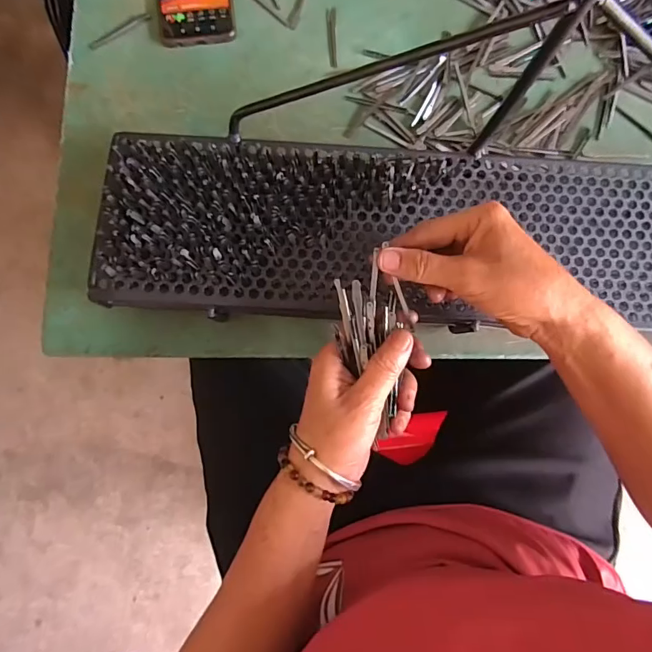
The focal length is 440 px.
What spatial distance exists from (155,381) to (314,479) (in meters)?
0.82

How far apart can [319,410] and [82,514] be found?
37.40 inches

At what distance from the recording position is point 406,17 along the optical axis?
0.45m

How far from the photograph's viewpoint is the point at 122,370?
40.16 inches

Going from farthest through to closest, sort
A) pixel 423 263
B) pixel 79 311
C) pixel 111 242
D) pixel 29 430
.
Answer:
1. pixel 29 430
2. pixel 79 311
3. pixel 111 242
4. pixel 423 263

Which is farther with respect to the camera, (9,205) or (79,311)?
(9,205)

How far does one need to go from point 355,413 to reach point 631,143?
409 mm

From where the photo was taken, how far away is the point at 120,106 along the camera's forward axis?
43.4 cm

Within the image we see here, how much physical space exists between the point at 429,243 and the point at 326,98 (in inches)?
9.30

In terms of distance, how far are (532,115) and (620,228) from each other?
155mm

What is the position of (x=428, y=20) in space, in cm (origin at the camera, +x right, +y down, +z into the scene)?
(11.0, -32.7, 44.5)

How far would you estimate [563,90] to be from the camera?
1.425ft

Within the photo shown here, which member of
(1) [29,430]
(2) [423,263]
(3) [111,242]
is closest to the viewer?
(2) [423,263]

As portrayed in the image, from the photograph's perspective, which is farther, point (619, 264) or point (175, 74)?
point (175, 74)

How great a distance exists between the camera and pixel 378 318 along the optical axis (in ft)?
1.03

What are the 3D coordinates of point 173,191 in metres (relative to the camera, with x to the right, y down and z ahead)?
(-0.119, -0.107, 0.345)

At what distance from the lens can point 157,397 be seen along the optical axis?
102.2cm

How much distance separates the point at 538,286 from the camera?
0.840 feet

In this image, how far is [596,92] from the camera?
0.43 metres

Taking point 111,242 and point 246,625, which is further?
point 111,242

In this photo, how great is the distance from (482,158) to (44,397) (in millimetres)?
1065

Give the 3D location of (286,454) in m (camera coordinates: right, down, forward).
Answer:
(-0.026, 0.085, 0.306)

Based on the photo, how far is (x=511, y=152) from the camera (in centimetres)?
42.1
